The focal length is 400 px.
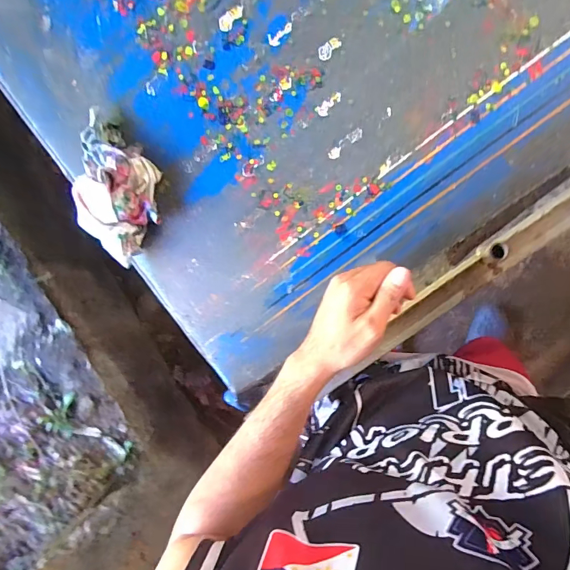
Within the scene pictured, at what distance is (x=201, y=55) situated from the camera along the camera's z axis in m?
0.57

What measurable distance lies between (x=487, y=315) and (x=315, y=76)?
1052 mm

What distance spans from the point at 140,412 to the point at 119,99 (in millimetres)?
851

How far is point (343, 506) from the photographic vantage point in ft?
0.85

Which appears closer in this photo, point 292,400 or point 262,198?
point 292,400

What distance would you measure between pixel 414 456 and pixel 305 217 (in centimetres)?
32.2

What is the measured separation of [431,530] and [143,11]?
2.175ft

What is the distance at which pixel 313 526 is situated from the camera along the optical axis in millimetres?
247

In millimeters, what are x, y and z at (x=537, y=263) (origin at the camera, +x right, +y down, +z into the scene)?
(857, -70, 1288)

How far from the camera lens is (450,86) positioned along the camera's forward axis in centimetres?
49.9

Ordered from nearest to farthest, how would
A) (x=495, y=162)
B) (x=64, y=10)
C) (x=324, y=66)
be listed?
(x=495, y=162) < (x=324, y=66) < (x=64, y=10)

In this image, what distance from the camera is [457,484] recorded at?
0.929 feet

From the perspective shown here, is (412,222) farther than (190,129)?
No

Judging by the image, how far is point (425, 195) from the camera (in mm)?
500

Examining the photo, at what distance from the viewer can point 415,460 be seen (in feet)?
1.03

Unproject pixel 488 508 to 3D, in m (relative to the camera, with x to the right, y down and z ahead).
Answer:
(0.146, 0.160, 0.255)

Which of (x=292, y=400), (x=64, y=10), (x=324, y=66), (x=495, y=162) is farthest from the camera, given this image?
(x=64, y=10)

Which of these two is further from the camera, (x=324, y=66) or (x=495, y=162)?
(x=324, y=66)

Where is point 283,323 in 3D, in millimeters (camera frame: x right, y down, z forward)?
(2, 54, 534)

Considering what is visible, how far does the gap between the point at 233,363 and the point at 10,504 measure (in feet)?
3.16

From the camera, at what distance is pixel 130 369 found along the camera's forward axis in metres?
1.34

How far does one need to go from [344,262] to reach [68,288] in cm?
107.1

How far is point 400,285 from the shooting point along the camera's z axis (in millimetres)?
379
